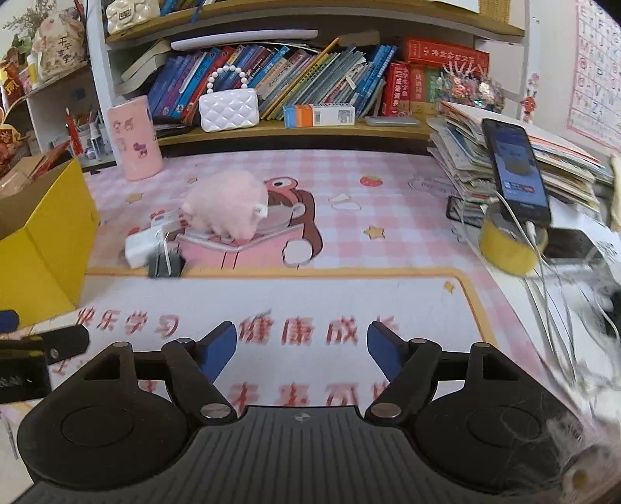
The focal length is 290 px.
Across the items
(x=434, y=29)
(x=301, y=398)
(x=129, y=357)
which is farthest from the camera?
(x=434, y=29)

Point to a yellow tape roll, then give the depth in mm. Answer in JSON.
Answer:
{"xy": [509, 248], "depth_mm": 257}

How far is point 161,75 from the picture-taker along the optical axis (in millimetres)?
531

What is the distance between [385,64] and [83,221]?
2.040 feet

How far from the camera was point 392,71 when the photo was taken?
1.624 ft

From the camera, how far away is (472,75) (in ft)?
1.470

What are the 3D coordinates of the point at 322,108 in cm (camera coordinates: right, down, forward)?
(4.5, -29.8, 52.6)

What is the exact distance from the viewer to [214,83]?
1.700 feet

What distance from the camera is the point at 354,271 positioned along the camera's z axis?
289 mm

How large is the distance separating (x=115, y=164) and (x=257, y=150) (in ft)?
1.462

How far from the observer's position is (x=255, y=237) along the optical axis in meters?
0.339

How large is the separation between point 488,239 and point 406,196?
0.150m

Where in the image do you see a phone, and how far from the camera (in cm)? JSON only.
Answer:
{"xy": [516, 171], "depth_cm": 26.7}

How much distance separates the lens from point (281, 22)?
1.595ft

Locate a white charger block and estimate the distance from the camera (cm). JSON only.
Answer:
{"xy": [141, 245], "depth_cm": 29.3}

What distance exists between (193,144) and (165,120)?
109 millimetres

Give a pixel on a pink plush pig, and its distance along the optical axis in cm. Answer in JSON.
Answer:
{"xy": [227, 207], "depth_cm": 28.7}

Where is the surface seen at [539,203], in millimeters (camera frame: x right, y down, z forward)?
(279, -63, 247)

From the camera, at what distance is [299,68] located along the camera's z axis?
521 millimetres

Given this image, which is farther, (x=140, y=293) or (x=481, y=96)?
(x=481, y=96)

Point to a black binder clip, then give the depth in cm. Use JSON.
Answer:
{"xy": [165, 264], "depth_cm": 28.8}

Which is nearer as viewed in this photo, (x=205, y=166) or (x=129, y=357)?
(x=129, y=357)
